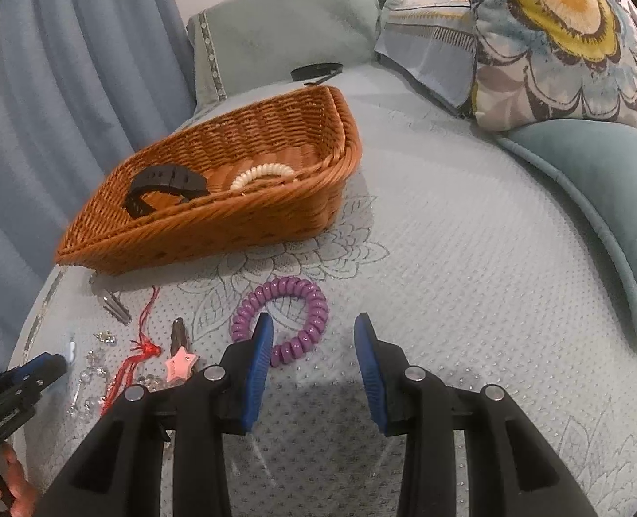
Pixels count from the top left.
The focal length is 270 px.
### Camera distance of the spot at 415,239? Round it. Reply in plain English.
The camera is separated from the spot at 415,239 by 17 cm.

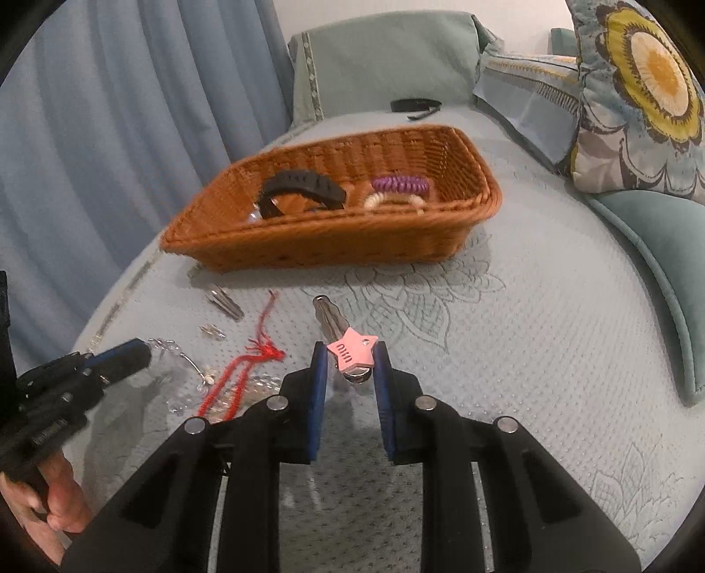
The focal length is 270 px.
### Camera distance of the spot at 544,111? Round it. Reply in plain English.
The camera is separated from the spot at 544,111 by 31 cm.

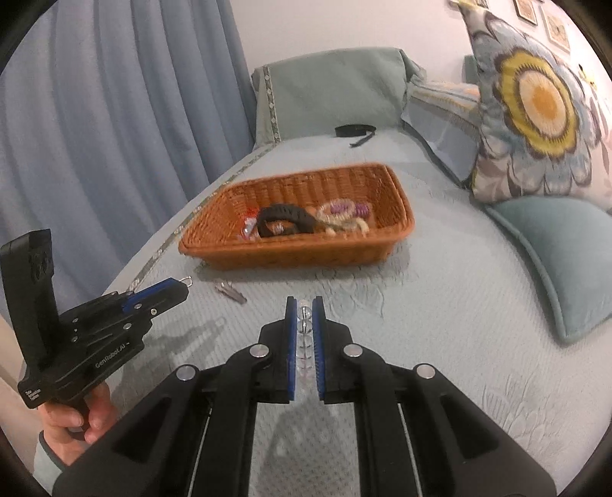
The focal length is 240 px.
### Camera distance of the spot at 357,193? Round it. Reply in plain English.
The camera is separated from the spot at 357,193 by 36 cm.

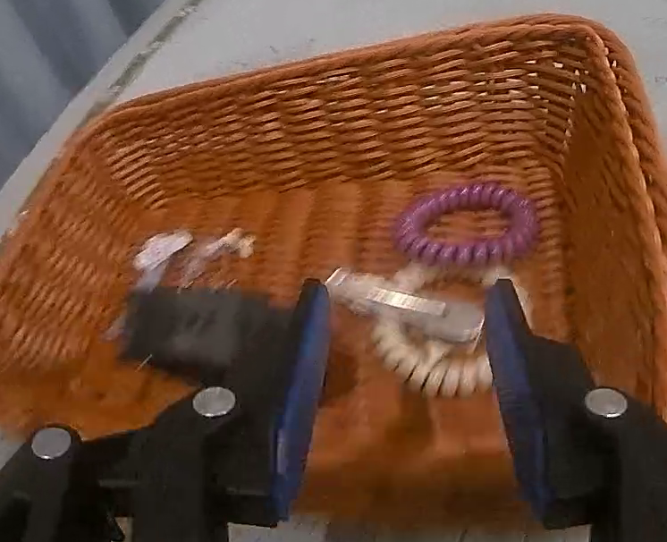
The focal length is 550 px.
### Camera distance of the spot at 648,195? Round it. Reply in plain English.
The camera is separated from the spot at 648,195 by 14 cm.

